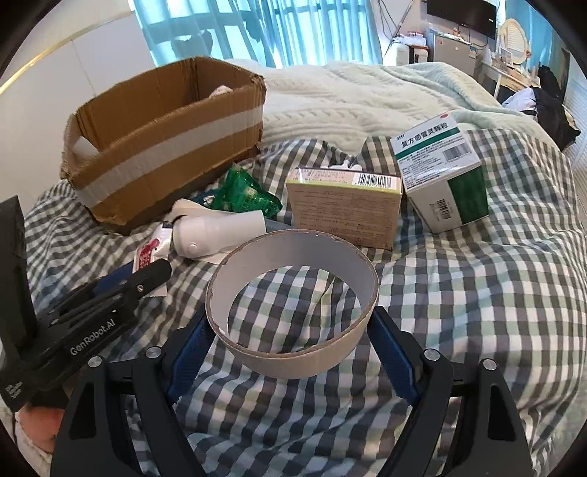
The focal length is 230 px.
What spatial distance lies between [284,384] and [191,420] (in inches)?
3.32

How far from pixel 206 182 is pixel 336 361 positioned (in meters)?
0.304

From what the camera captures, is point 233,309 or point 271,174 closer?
point 233,309

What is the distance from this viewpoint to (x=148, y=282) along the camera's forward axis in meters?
0.135

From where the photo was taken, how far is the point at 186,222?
211mm

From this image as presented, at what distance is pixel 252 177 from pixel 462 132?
26.0 cm

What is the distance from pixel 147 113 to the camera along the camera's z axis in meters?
0.316

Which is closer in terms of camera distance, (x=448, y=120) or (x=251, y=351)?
(x=251, y=351)

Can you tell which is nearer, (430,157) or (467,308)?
(467,308)

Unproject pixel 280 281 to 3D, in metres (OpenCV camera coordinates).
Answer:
(-0.011, 0.029, 0.187)

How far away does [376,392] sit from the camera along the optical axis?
11.5cm

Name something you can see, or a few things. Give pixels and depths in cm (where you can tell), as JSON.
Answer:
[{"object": "white bottle", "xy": [217, 229], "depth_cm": 21.7}, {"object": "brown carton", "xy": [345, 209], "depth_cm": 19.5}, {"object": "green packet", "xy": [245, 191], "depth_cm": 26.7}, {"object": "knitted blanket", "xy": [349, 95], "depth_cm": 41.0}, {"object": "wide cardboard ring", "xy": [293, 361]}]

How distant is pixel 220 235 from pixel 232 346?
0.498 ft

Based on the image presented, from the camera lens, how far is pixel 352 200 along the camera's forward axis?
0.186 metres

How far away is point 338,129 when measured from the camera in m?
0.293

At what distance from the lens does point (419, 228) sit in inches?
9.06

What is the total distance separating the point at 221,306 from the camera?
11.6 cm

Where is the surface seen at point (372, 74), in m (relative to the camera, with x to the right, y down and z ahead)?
(0.218, -0.473, 0.463)
